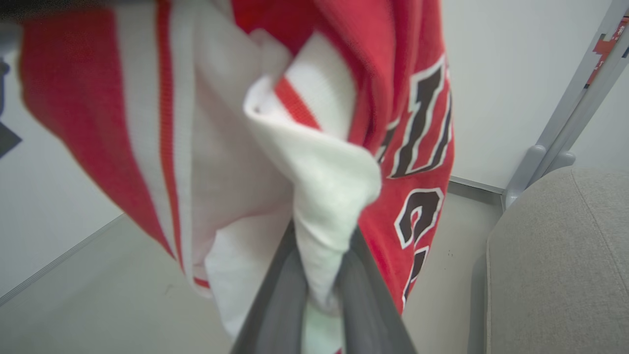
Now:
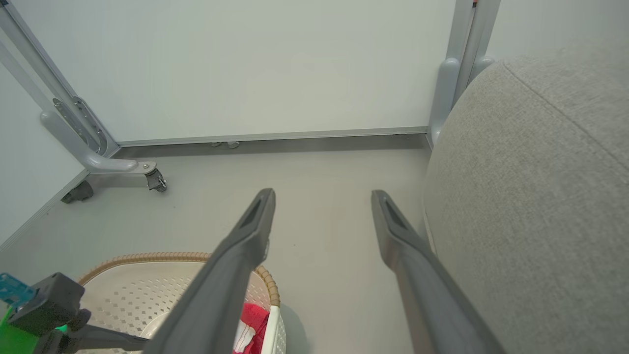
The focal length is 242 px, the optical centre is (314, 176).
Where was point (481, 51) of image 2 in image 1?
[566, 147]
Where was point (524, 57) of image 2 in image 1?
[585, 171]
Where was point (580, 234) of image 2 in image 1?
[574, 262]
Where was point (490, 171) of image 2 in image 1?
[542, 228]
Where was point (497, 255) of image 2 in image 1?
[532, 269]
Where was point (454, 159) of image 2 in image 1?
[522, 217]
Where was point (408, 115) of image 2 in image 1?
[490, 176]
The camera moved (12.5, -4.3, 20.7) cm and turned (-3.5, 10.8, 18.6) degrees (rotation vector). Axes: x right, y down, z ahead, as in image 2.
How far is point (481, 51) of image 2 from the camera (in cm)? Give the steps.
Match in image 1: (566, 147)
Lens distortion: too large to triangulate
Depth by eye ≈ 47.1 cm
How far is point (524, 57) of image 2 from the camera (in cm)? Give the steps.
Match in image 1: (585, 171)
Lens distortion: too large to triangulate
Depth by eye ≈ 22.5 cm
